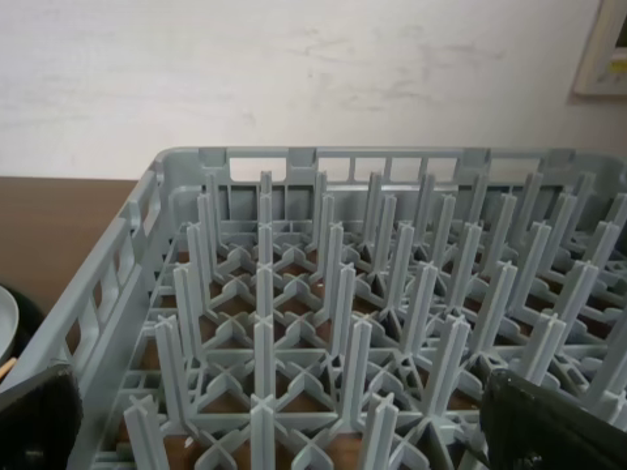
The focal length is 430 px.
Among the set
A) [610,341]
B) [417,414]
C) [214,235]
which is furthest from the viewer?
[214,235]

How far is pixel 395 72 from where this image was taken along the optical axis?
55.8 cm

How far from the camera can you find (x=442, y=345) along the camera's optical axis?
0.842ft

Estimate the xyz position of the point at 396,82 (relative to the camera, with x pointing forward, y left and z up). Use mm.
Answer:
(565, -108, 200)

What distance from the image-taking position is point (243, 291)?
0.364 metres

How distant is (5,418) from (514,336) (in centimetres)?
35.1

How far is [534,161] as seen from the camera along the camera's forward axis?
0.529 m

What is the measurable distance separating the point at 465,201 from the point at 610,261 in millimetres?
159

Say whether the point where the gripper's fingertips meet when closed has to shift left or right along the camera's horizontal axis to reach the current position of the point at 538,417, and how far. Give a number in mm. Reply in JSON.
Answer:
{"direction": "right", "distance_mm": 48}

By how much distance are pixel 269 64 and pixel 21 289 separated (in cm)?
39.0

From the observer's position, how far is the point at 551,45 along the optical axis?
54.9 centimetres

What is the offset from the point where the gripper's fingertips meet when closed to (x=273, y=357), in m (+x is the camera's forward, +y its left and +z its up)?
(0.179, 0.018, -0.045)

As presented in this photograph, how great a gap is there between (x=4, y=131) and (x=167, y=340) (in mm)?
545

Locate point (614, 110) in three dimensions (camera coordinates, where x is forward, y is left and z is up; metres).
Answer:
(0.593, -0.399, 0.166)

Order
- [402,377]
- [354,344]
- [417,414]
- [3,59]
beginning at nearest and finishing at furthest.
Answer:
[354,344]
[417,414]
[402,377]
[3,59]

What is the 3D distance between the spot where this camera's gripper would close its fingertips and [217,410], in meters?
0.197

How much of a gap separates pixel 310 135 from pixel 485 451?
44.5 cm

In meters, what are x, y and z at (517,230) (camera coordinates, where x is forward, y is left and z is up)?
(0.469, -0.217, 0.005)

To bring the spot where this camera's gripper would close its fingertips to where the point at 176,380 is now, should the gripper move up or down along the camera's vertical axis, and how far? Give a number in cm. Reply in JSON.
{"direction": "down", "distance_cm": 5.2}

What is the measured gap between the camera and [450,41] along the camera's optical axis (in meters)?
0.542

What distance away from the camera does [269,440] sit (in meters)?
0.229

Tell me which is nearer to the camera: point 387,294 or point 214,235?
point 387,294

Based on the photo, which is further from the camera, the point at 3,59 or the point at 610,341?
the point at 3,59

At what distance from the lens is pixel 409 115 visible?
58.6cm

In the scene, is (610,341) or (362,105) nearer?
(610,341)

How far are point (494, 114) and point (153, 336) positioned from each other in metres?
0.515

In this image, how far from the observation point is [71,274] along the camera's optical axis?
1.342 ft
